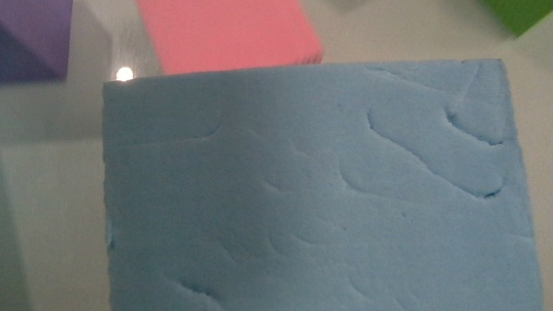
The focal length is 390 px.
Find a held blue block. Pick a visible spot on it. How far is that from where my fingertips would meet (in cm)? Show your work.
Where the fingertips would meet: pixel (282, 208), depth ~ 10.2 cm
Held blue block: pixel (318, 208), depth ~ 5.9 cm
Forward = object depth - fingertip depth = 5.9 - 10.2 = -4.3 cm
Right of the fingertips ~ 0.2 cm
Down from the fingertips ~ -0.9 cm
Total distance = sqrt(forward**2 + right**2 + down**2) = sqrt((-4.3)**2 + 0.2**2 + (-0.9)**2) = 4.4 cm
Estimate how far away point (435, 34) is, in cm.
21.8
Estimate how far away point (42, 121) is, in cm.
20.7
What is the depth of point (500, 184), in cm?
6.0
